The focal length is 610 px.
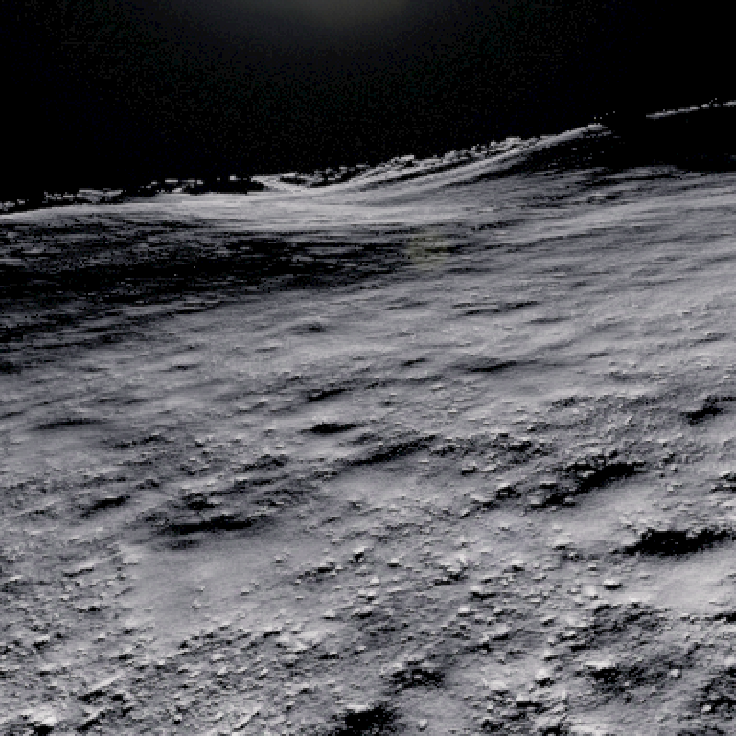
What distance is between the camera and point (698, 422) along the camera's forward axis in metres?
5.29

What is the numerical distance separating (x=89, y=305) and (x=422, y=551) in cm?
1311

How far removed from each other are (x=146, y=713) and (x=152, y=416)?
5.23 m

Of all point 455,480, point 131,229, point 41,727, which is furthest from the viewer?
point 131,229

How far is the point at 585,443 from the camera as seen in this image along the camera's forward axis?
5.45m

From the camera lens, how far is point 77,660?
14.2 ft

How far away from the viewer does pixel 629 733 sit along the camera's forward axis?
2.70 m

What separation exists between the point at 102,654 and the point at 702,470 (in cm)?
453

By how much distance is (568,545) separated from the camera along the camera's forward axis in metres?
4.15

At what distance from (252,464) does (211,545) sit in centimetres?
141

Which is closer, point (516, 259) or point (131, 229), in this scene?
point (516, 259)

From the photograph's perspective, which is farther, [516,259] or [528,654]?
[516,259]

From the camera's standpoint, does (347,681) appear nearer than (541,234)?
Yes

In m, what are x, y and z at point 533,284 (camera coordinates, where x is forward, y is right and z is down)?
(11.42, 3.20, -1.60)

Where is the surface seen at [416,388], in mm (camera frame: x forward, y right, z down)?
(7767, 652, 255)

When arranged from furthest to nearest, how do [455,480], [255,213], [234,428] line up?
[255,213] → [234,428] → [455,480]

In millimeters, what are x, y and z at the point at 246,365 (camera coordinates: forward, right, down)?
(9888, -1812, -43)

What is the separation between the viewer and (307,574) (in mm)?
4600

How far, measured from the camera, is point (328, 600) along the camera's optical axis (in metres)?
4.25

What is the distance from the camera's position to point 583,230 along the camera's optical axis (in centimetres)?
1562

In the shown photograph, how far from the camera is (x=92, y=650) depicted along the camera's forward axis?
4387mm

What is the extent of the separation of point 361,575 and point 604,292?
761cm

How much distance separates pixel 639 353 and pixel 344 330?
5.16m
